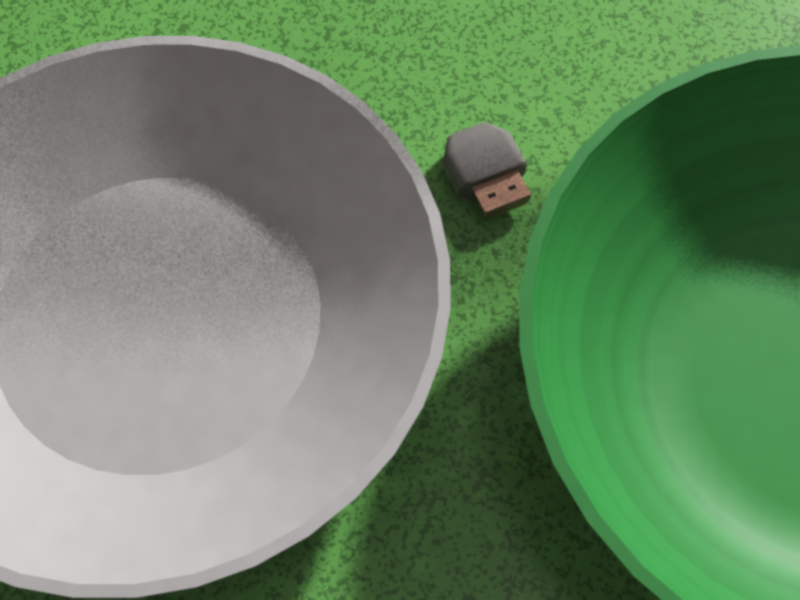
Depth to pixel (753, 562), please. I need it in centimeters.
Answer:
26
Is the distance from the camera to pixel (727, 532) smaller than the distance from the camera to the plug @ (487, 168)? Write 1 for yes and 0 for no.
Answer:
1
Work out how far pixel (200, 135) is from the camera's viewpoint. I need it in centimeters.
Answer:
32
Compare the depth of pixel (488, 130) and pixel (547, 272); which is closer to the camera?
Answer:
pixel (547, 272)
Let me know the depth of the plate @ (200, 311). I need it in centimeters.
Answer:
30
